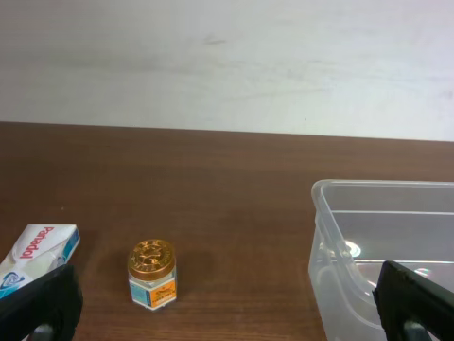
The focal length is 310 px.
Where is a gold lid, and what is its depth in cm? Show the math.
Location: (151, 260)
Endpoints: (129, 260), (174, 260)
Apparent size = 174 − 129 = 45 px
Physical size ≈ 3.8 cm
Distance from the camera = focal length × physical size ÷ apparent size = 310 × 3.8 ÷ 45 = 26.2 cm
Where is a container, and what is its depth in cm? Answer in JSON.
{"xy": [452, 228], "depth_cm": 30.9}
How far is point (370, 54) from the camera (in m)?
0.56
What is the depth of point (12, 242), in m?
0.34
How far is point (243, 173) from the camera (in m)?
0.49
